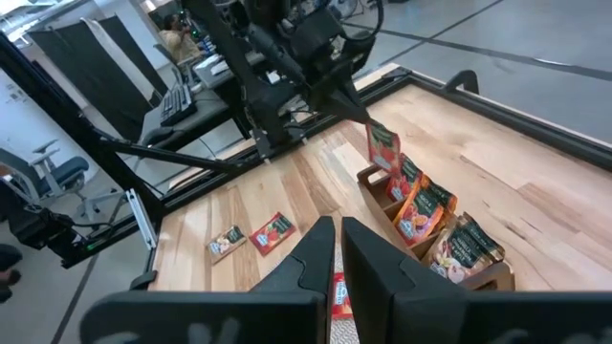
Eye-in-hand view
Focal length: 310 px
depth of the point at column 578, row 43: 2.12 metres
depth of the point at column 151, row 131: 1.07 metres
depth of the point at column 329, row 165: 0.66 metres
depth of the point at column 57, row 119: 0.62 metres
depth of the point at column 415, row 58: 2.98 metres
depth of the point at column 51, row 169: 2.82 metres
the point at column 403, row 53 z-depth: 3.19 metres
the point at column 578, row 43 distance from the point at column 415, row 58: 1.21 metres
